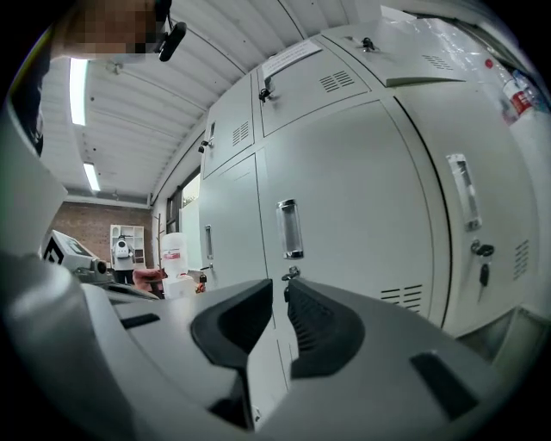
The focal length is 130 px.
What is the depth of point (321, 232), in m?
0.209
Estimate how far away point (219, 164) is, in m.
0.392
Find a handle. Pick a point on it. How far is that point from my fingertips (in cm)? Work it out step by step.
Where the fingertips would meet: pixel (269, 278), depth ≈ 10.7 cm
Handle: pixel (289, 228), depth ≈ 24.0 cm
Forward = object depth - fingertip depth = 24.0 - 10.7 = 13.3 cm
Right of the fingertips ≈ 2.9 cm
Down from the fingertips ≈ -3.2 cm
Straight-line distance = √(forward² + right² + down²) = √(13.3² + 2.9² + (-3.2)²) = 14.0 cm
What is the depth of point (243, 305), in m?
0.065
